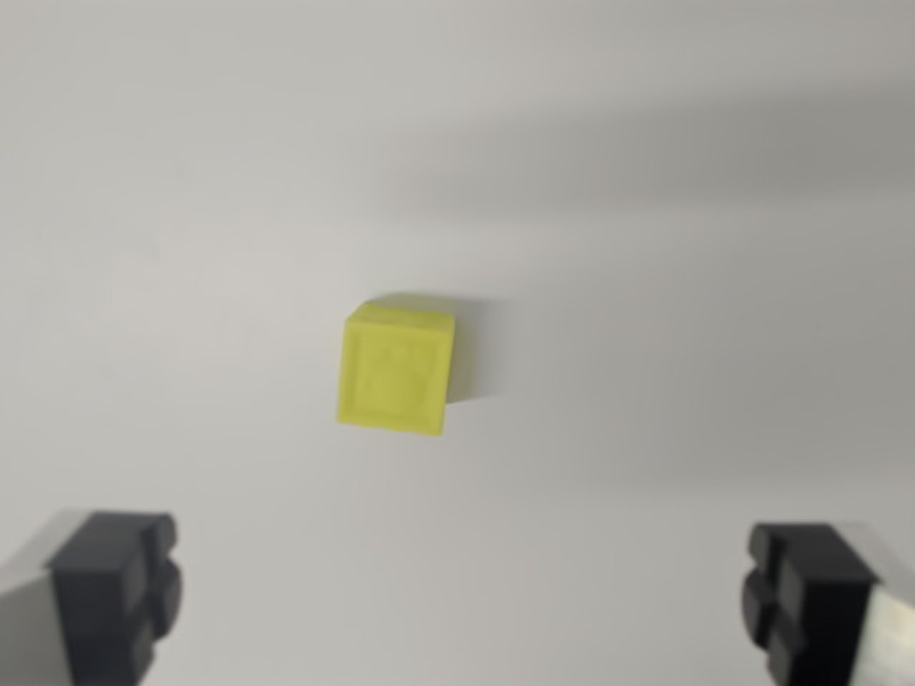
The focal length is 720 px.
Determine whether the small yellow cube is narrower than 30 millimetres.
No.

